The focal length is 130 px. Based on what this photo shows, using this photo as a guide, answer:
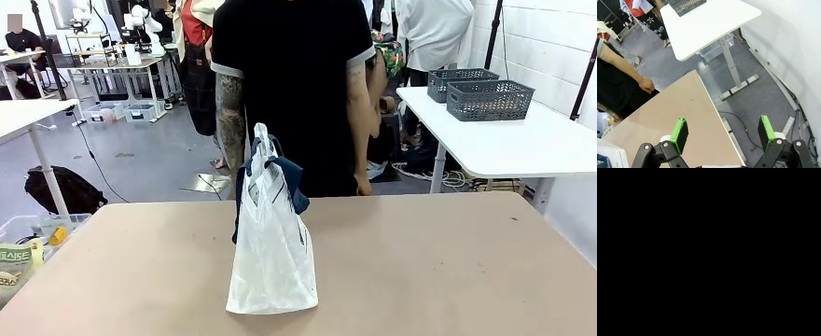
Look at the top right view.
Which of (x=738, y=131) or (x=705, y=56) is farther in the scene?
(x=705, y=56)

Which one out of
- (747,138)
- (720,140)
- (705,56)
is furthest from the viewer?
(705,56)

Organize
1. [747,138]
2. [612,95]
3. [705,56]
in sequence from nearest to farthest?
[612,95] < [747,138] < [705,56]

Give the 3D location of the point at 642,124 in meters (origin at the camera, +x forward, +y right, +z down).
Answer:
(0.565, -0.322, 0.183)

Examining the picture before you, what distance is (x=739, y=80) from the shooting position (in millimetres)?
1495

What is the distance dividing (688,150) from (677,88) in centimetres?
27.7

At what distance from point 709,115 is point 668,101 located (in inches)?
8.51

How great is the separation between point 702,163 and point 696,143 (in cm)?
7.6

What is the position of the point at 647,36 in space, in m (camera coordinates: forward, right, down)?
(3.466, -1.844, -1.600)

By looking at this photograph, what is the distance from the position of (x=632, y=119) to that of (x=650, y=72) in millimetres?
2019

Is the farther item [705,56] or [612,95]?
[705,56]

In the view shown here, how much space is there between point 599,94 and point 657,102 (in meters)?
0.379

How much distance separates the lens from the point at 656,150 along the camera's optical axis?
0.084 meters

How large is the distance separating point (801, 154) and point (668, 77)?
2188 mm

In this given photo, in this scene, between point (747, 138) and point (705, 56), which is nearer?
point (747, 138)

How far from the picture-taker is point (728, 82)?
170.8 centimetres

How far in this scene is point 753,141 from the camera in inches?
49.52

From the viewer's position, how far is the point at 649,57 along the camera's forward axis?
273.3 centimetres

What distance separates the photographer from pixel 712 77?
1839 mm

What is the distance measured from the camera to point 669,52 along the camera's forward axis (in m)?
2.475

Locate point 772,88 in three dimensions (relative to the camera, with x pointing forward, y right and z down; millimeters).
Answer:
(1451, 812, 13)

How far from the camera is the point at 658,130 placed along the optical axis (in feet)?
1.682

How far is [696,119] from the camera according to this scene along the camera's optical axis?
468 mm
